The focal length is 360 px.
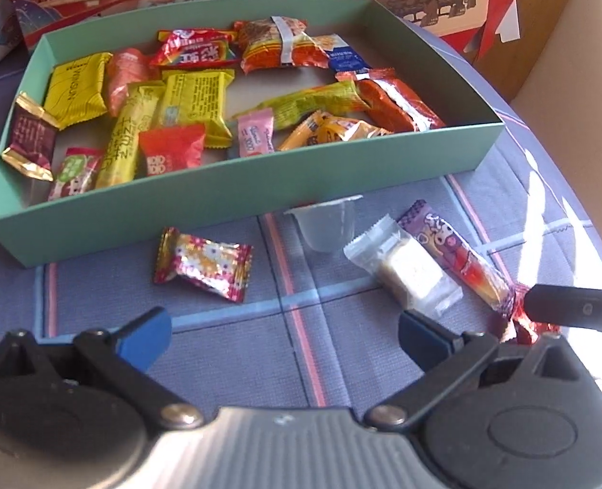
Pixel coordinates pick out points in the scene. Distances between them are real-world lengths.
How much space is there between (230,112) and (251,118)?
3.7 centimetres

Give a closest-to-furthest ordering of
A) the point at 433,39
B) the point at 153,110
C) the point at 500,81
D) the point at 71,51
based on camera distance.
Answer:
the point at 153,110, the point at 71,51, the point at 433,39, the point at 500,81

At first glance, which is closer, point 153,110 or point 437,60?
point 153,110

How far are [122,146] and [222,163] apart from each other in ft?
0.29

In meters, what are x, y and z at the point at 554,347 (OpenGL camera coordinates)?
(0.075, -0.031, -0.081)

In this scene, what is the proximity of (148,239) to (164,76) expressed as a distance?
15.8 cm

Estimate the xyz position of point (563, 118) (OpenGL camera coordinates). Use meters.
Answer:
(0.990, 0.449, -0.998)

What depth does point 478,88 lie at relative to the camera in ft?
1.38

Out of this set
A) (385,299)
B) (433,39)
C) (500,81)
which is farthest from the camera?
(500,81)

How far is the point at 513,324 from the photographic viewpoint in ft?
0.73

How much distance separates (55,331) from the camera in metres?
0.17

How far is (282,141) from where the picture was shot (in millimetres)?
267

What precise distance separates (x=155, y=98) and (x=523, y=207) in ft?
1.10

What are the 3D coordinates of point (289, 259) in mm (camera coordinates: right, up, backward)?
(-7, -9, -223)

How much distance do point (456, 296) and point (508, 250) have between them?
7.8 centimetres

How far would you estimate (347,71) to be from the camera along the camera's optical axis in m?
0.31

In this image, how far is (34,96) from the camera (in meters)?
0.22

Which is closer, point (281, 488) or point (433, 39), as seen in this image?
point (281, 488)

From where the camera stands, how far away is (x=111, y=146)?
0.700 feet

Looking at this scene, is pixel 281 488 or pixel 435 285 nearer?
pixel 281 488

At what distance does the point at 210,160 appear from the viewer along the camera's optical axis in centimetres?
24.8

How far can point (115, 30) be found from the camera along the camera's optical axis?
27.4 centimetres

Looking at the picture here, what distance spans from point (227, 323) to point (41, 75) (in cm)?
28.5
